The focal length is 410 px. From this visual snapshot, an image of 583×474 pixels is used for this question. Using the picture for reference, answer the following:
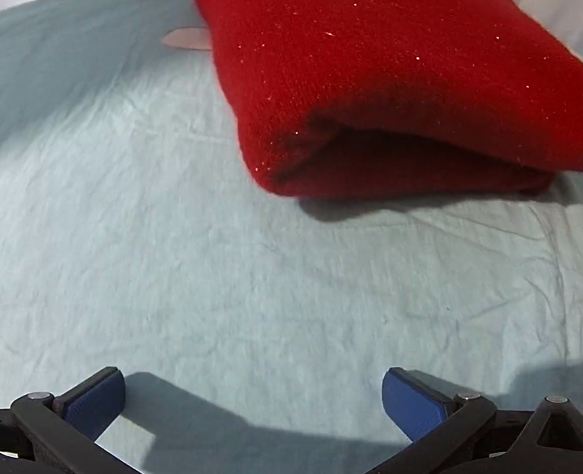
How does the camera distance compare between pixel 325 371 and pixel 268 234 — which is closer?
pixel 325 371

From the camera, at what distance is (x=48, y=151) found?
0.215 m

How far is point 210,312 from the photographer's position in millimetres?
168

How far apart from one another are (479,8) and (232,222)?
0.190 meters

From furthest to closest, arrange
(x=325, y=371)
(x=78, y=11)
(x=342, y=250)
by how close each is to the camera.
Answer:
(x=78, y=11) > (x=342, y=250) > (x=325, y=371)

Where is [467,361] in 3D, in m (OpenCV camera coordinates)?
(0.080, 0.054, 0.166)

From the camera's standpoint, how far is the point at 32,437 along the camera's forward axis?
0.067 metres

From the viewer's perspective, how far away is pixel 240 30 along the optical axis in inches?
7.12

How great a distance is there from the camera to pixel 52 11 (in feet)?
1.085

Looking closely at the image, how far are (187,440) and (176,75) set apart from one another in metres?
0.234

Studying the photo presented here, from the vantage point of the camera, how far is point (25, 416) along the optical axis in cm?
7.3

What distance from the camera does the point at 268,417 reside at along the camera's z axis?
0.145 metres

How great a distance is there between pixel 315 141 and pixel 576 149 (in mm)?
157

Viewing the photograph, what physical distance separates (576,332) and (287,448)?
16.6cm

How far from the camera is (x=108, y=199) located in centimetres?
19.7

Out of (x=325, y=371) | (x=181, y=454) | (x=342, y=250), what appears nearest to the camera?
(x=181, y=454)

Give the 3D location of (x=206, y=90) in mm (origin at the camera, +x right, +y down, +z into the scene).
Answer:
(-55, -98, 256)

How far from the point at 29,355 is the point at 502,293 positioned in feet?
0.743

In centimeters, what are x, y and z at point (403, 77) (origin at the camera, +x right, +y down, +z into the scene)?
(4.5, -6.4, 15.2)

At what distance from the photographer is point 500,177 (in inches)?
8.48

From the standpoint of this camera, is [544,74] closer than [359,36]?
No

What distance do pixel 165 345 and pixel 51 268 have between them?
71mm

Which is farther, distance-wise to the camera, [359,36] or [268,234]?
[268,234]
